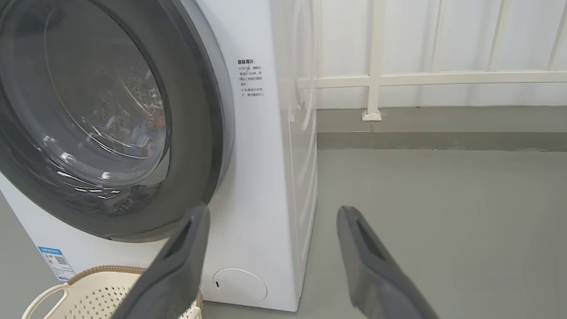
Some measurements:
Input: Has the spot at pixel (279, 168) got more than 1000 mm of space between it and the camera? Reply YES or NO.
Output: NO
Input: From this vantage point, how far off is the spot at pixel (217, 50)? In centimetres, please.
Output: 36.8
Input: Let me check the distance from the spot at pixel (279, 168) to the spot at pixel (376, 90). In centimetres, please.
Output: 84.9
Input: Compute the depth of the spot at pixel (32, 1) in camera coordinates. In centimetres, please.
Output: 40.0
